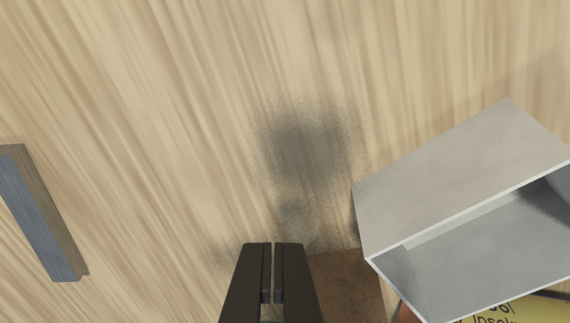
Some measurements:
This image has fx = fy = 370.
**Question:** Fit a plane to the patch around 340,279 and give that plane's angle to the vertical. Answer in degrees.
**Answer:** 0

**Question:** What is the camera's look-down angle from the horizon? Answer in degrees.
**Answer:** 58

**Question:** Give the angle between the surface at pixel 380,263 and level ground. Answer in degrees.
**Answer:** 90

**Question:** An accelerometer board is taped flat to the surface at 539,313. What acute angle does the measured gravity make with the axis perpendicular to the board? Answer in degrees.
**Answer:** 86

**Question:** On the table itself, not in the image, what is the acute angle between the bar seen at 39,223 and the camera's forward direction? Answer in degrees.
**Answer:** 9

